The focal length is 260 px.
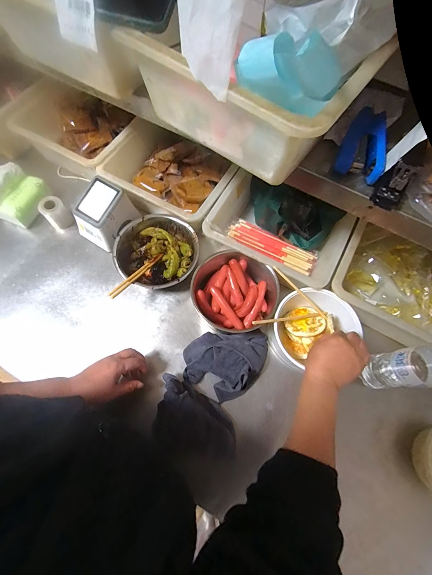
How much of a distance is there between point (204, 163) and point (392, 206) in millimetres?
493

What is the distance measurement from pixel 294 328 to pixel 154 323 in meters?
0.298

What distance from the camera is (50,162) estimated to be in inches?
28.51

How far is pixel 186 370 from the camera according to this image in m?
0.541

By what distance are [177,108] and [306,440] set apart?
1.597 feet

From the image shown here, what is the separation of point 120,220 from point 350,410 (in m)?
0.684

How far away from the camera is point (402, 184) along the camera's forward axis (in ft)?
1.055

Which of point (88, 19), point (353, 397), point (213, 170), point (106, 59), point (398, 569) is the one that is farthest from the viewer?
point (213, 170)

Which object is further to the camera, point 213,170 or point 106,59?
point 213,170

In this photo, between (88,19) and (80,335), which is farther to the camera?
(80,335)

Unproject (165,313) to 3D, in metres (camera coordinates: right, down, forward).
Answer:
(-0.113, 0.059, 0.594)

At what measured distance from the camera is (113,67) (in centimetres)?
37.1

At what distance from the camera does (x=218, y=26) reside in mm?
230

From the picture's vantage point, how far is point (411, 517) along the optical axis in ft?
1.489

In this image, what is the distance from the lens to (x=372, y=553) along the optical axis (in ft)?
1.487

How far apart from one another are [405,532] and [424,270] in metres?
0.516

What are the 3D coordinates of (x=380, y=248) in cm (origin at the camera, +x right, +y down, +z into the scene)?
(40.1, -9.6, 64.6)

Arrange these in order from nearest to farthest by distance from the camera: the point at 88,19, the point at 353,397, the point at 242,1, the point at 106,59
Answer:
1. the point at 242,1
2. the point at 88,19
3. the point at 106,59
4. the point at 353,397

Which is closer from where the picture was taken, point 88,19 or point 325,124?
point 325,124

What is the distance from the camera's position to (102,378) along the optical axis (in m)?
0.425

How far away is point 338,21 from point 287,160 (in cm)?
12.2

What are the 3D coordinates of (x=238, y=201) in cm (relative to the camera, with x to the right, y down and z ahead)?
(5.7, -21.4, 65.9)

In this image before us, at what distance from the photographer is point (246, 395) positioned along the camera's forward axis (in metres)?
0.541
